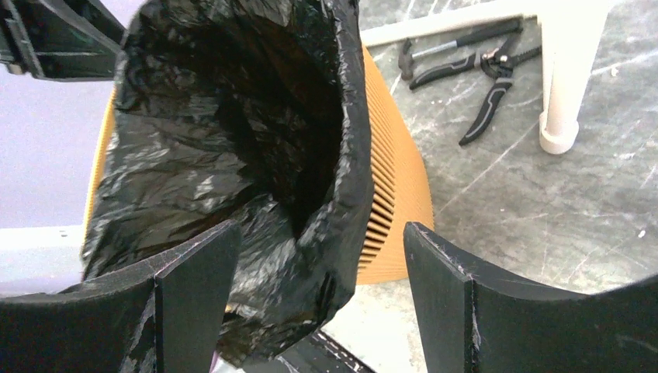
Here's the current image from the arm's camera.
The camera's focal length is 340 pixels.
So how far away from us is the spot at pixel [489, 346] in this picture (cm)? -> Looks like 6.8 centimeters.
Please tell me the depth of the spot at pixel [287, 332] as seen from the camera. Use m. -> The camera is 0.180 meters from the spot at pixel [287, 332].
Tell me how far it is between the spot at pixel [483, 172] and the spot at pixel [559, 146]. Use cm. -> 8.9 centimeters or so.
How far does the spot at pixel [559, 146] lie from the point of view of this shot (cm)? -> That's 36.1 centimeters.
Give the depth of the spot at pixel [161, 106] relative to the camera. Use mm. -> About 261 millimeters from the camera.
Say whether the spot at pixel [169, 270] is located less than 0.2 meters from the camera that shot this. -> Yep.
